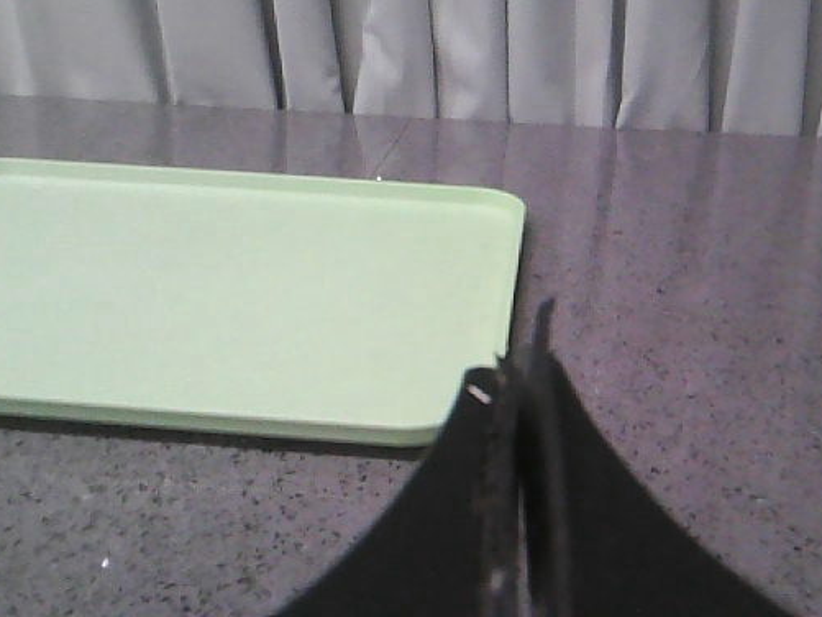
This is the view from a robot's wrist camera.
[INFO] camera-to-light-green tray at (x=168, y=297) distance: 15 inches
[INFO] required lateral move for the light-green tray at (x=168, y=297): left
